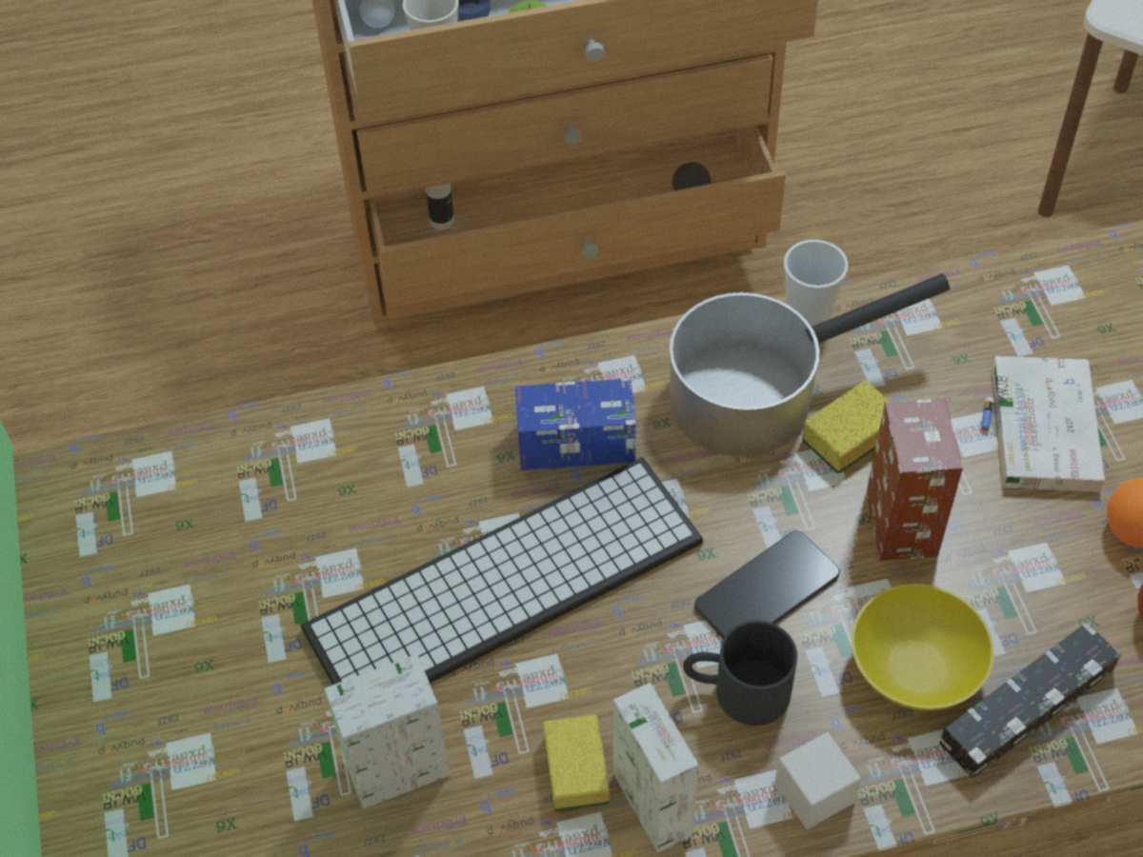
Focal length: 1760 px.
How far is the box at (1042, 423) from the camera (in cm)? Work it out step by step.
True size ≈ 11.5 cm
Opposite edges: (997, 428), (1096, 419)
Size in pixels = √((1096 − 997)² + (428 − 419)²) = 99 px
Depth = focal length × true size / size in pixels = 1760 × 11.5 / 99 = 204.4 cm
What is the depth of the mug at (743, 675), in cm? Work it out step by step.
True size ≈ 10.2 cm
Opposite edges: (718, 702), (787, 632)
Size in pixels = √((787 − 718)² + (702 − 632)²) = 98 px
Depth = focal length × true size / size in pixels = 1760 × 10.2 / 98 = 183.2 cm
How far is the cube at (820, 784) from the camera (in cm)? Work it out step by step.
True size ≈ 7.4 cm
Opposite edges: (796, 749), (838, 810)
Size in pixels = √((838 − 796)² + (810 − 749)²) = 74 px
Depth = focal length × true size / size in pixels = 1760 × 7.4 / 74 = 176.0 cm
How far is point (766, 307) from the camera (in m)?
2.060
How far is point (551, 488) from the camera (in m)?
2.012
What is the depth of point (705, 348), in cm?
211.4
